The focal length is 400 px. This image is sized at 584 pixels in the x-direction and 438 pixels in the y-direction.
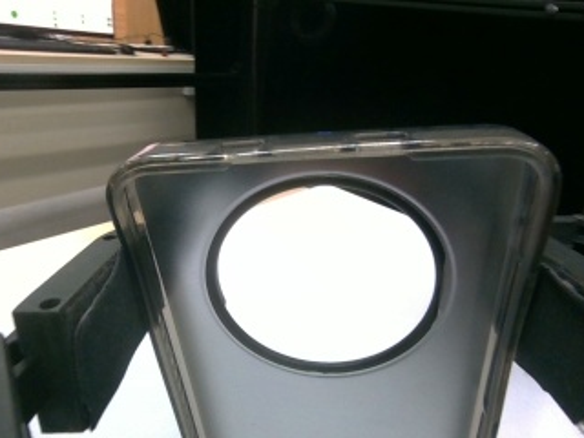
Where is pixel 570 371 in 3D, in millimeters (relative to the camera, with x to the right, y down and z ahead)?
(49, 27, 70)

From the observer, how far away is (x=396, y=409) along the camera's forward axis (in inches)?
3.57

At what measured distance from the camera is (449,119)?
1.197m

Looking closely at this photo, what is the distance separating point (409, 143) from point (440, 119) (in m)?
1.262

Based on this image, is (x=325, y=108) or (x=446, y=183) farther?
(x=325, y=108)

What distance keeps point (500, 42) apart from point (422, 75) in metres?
0.235

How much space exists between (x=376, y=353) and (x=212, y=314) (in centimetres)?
3.6

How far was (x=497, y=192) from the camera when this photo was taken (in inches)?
2.78

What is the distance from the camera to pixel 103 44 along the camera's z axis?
1671mm

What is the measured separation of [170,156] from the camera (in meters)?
0.071

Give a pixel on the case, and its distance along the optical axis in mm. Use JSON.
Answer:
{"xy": [484, 238], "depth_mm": 74}

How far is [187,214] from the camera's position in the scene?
7.4 centimetres

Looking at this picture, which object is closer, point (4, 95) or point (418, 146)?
point (418, 146)

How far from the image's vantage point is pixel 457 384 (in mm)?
87

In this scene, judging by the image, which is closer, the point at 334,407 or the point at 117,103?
the point at 334,407

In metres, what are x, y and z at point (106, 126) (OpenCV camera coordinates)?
(-0.734, -0.365, 1.541)

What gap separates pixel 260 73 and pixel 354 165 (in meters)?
1.504

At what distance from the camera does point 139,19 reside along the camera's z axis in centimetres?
201.6
